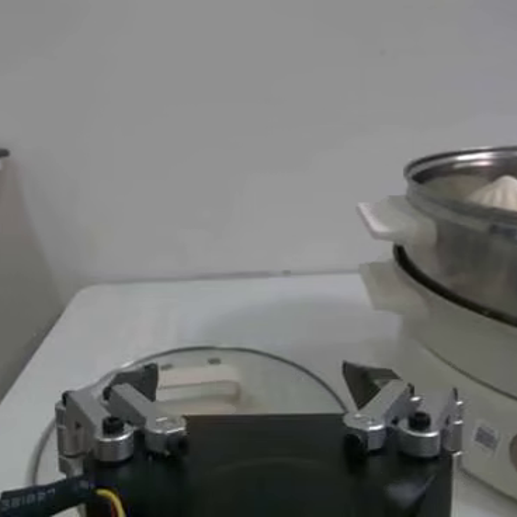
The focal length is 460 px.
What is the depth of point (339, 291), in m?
0.685
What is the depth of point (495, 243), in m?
0.287
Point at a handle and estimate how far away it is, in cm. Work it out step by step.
Location: (396, 224)
Edge pixels: (363, 220), (430, 220)
Span in the image = 430 - 363 = 67 px
Physical span: about 5.0 cm
Depth = focal length * physical span / span in the image = 460 * 5.0 / 67 = 34.3 cm
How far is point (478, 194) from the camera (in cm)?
45.3
